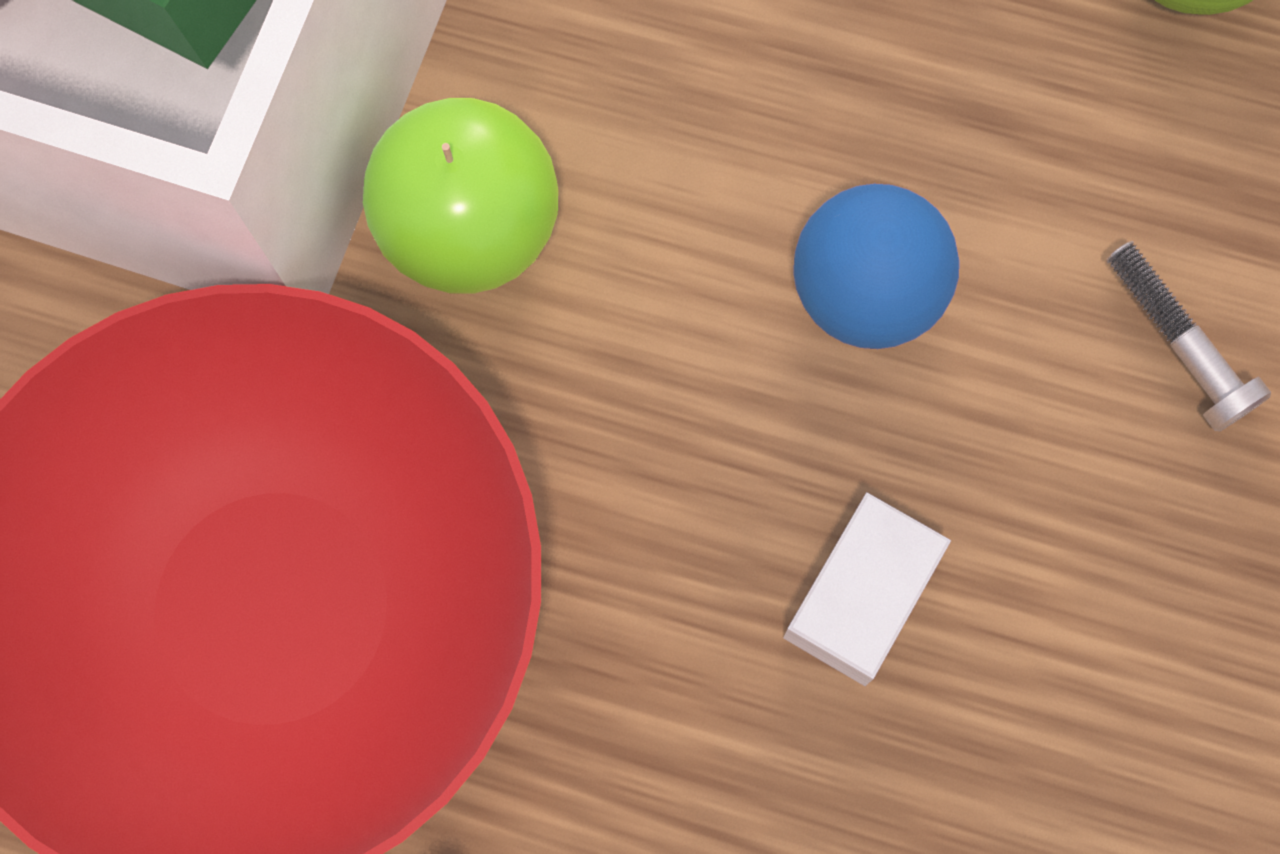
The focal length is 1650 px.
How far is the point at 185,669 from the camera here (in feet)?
1.853

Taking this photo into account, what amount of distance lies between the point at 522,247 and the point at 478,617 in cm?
12.6

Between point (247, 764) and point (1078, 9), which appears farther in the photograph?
point (1078, 9)

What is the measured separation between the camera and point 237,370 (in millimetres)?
567

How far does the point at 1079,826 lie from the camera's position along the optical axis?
55.0 centimetres

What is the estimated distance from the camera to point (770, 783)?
0.555 meters

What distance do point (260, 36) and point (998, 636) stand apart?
1.020ft

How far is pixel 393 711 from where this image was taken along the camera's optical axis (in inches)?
21.83

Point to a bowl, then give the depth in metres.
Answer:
(253, 580), 0.572 metres

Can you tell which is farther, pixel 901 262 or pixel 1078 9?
pixel 1078 9

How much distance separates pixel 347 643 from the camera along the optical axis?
22.28 inches

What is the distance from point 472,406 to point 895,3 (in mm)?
236

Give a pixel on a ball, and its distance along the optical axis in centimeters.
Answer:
(876,266), 54.4 centimeters

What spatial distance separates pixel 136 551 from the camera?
0.574m

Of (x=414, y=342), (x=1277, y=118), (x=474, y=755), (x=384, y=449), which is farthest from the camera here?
(x=1277, y=118)

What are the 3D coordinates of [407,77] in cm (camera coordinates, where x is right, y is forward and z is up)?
(-8.6, 61.5, 13.0)

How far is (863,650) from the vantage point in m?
0.541

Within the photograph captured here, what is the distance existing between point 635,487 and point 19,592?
0.210m

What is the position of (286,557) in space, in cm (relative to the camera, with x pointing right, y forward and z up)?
(-12.3, 57.4, -4.5)
